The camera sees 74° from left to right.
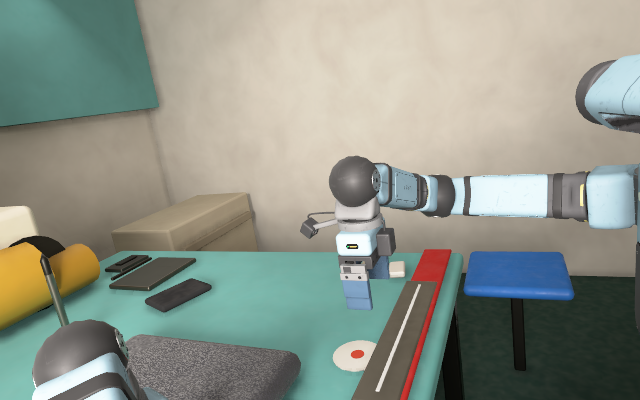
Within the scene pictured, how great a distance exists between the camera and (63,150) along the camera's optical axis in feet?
9.672

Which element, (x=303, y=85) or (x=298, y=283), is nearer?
(x=298, y=283)

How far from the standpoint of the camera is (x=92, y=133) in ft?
10.362

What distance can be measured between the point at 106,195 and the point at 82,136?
0.462 metres

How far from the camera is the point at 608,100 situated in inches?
20.19

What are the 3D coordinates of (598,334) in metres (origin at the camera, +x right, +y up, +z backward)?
(1.371, -0.662, -2.108)

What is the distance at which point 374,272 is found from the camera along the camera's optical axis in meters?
0.732

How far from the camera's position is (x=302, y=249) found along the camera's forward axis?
3444 millimetres

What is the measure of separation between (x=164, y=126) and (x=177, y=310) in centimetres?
267.4

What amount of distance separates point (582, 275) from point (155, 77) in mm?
3455

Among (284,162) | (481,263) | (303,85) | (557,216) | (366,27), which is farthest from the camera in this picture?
(284,162)

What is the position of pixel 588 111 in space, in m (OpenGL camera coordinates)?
(0.356, 0.117, -0.568)

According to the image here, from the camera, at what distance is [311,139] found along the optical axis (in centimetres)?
314.3

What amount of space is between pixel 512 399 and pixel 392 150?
166.7cm

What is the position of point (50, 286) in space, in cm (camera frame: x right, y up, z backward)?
(-71.1, -22.8, -113.0)

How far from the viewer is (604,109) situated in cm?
52.6

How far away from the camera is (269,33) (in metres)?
3.039

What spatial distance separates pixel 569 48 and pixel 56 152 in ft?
10.691

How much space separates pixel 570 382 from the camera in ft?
5.998

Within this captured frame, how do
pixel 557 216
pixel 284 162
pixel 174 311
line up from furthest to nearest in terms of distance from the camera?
pixel 284 162
pixel 174 311
pixel 557 216

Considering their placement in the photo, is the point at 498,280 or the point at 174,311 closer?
the point at 174,311

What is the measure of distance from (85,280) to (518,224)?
8.011 ft

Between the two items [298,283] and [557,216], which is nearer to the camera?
[557,216]
